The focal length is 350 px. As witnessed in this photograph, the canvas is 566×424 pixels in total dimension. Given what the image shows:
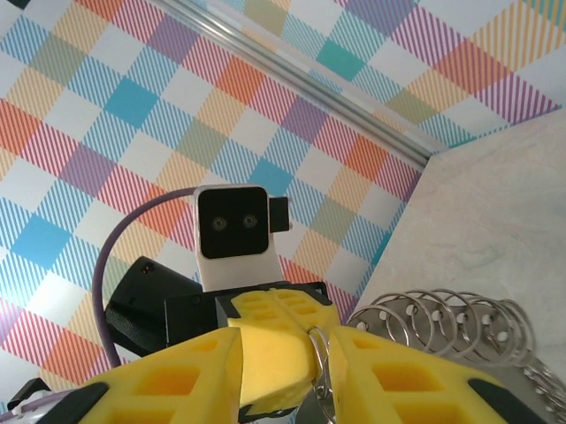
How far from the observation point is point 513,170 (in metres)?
0.520

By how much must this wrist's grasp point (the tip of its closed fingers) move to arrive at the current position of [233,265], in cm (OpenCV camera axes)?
(-2.8, -0.4, 11.1)

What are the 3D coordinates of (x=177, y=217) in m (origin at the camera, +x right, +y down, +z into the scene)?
(-0.221, 0.010, 0.758)

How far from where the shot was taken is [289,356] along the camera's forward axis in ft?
0.410

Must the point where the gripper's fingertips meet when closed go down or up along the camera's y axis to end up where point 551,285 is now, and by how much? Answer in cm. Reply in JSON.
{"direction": "down", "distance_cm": 4.2}

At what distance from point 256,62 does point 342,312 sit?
2.021ft

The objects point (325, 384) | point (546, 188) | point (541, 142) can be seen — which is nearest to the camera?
point (325, 384)

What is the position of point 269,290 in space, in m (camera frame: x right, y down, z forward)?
(-0.005, 0.042, 0.191)

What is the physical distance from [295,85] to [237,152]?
210mm

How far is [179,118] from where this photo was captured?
2.542ft

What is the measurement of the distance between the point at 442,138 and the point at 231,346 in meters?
0.795

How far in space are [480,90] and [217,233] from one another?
57.0 centimetres

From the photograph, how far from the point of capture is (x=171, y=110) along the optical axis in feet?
2.534

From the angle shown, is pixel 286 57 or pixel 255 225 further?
pixel 286 57

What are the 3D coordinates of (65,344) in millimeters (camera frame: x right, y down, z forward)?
(-438, 271, 707)

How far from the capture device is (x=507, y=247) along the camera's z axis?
45.1cm

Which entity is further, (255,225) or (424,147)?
(424,147)

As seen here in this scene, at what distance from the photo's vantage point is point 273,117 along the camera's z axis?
2.660 feet

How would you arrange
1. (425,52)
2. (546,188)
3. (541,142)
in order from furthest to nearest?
(425,52)
(541,142)
(546,188)

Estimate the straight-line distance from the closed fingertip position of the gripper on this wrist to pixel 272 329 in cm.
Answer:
4.1

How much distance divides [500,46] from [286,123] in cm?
44.4

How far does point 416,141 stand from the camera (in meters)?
0.826

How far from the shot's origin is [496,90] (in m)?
0.556

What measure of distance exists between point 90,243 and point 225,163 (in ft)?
1.086

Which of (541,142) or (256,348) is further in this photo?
(541,142)

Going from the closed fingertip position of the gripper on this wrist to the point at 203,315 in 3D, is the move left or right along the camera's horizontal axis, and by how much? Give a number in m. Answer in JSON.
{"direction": "left", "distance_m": 0.042}

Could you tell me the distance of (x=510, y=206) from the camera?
483mm
